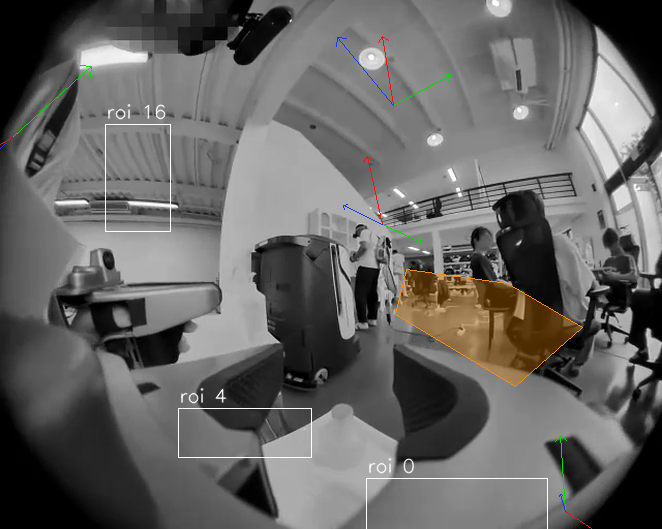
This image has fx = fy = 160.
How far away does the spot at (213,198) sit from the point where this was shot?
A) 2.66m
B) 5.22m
A)
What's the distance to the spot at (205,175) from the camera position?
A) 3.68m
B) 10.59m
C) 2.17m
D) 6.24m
C)
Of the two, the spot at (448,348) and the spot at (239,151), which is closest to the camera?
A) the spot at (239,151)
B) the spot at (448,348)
A)
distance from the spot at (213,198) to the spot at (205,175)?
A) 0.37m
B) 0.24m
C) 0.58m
C)
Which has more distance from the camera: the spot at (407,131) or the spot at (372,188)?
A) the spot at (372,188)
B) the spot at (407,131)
A)
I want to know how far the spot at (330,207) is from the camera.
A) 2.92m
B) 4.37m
A)
